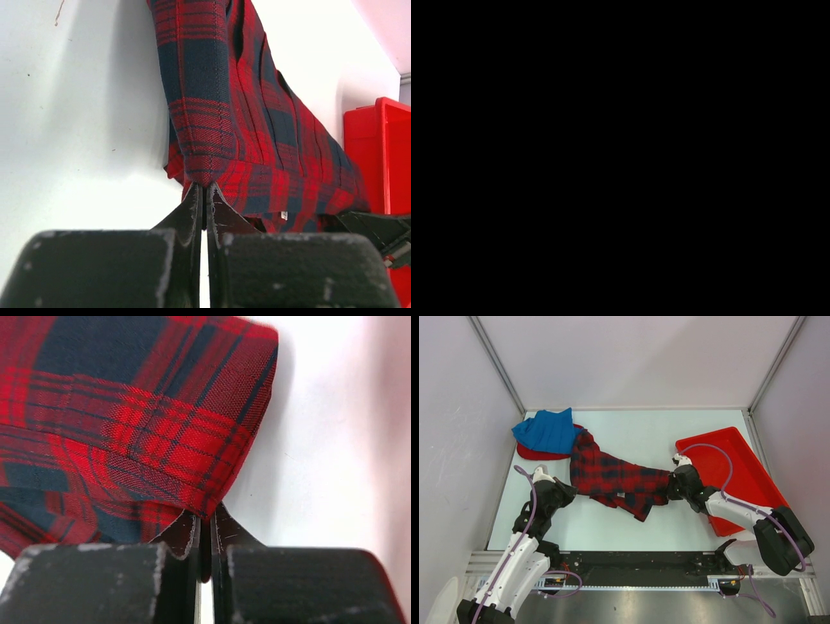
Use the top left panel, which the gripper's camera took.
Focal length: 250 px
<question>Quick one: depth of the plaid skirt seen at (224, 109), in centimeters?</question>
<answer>15.4 centimeters</answer>
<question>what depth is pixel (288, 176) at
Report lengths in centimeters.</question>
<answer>31.6 centimeters</answer>
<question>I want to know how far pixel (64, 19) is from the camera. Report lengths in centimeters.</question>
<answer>21.1 centimeters</answer>
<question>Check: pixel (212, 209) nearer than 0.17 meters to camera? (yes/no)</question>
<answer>yes</answer>
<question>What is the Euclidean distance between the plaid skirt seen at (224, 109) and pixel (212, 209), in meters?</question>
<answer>0.074 meters</answer>
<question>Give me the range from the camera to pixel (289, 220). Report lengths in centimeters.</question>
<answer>35.6 centimeters</answer>
